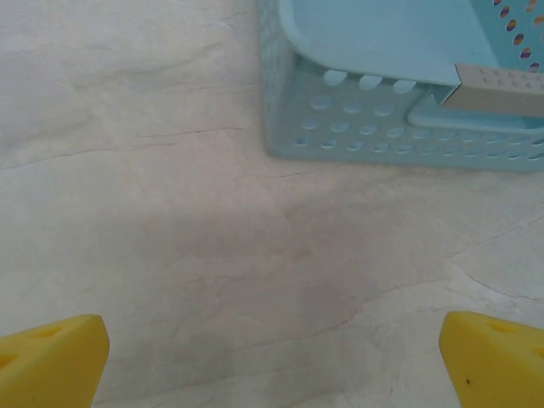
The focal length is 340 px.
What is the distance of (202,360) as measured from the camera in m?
0.142

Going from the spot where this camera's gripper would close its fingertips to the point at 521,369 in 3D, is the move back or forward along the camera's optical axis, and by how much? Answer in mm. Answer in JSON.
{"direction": "back", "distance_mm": 28}

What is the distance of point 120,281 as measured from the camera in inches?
5.87

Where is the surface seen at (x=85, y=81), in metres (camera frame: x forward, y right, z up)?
(0.189, -0.104, 0.071)

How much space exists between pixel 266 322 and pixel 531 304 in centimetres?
15.0

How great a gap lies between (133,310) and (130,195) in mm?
56

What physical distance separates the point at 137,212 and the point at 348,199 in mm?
113

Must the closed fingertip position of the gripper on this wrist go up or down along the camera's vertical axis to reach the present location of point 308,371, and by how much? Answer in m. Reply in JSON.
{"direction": "down", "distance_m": 0.039}

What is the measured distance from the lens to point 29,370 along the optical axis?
6.6 cm

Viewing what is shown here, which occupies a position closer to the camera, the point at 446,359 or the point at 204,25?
the point at 446,359

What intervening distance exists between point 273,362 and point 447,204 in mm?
139

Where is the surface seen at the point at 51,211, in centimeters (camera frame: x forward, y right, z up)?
(15.6, -10.2, -0.3)

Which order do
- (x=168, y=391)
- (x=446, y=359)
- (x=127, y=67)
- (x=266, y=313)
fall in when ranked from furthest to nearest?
1. (x=127, y=67)
2. (x=266, y=313)
3. (x=168, y=391)
4. (x=446, y=359)

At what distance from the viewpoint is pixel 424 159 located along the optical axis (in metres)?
0.192

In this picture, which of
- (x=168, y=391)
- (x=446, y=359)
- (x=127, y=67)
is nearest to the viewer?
(x=446, y=359)

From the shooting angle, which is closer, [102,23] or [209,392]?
[209,392]

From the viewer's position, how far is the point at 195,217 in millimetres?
168

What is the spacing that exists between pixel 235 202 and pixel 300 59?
8.3 cm

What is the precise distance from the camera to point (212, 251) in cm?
16.3

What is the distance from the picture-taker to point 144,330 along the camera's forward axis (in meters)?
0.143

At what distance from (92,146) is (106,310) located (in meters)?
0.085

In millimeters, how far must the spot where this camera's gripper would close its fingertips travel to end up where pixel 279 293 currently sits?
68

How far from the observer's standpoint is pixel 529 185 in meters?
0.220

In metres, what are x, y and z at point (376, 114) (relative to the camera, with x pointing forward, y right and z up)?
(0.144, 0.047, 0.039)

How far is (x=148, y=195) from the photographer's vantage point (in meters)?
0.168

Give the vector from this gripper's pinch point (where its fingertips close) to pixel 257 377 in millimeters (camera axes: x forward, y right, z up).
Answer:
(51, -6, -40)
